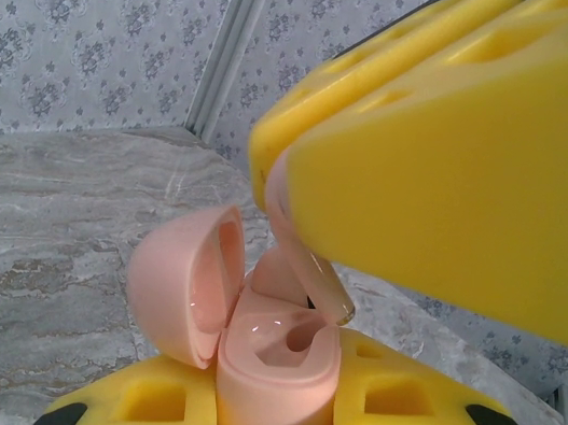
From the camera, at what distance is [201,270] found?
0.067m

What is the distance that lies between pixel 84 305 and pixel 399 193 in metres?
0.369

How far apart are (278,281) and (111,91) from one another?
0.631 m

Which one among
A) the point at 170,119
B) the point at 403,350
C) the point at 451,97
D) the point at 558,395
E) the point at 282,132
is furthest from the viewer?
the point at 170,119

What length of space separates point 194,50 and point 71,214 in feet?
1.313

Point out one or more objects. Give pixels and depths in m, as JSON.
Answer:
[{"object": "charging case", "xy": [273, 373], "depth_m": 0.061}, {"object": "lid", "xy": [181, 287], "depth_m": 0.059}]

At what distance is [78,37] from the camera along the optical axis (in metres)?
0.525

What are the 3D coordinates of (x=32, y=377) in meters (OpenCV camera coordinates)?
(-0.175, 0.115, 0.286)

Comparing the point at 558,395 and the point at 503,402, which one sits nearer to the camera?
the point at 503,402

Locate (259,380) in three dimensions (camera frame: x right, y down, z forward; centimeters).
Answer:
(-0.4, 2.3, 5.9)

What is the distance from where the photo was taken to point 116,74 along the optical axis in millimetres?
608

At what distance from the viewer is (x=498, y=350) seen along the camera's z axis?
629 mm

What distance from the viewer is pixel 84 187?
1.579 feet

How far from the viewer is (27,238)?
0.380 m

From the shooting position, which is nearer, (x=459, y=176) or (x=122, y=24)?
(x=459, y=176)

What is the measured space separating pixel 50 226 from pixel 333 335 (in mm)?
413

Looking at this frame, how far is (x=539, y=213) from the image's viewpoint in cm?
3.9

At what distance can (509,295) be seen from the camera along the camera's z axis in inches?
1.70
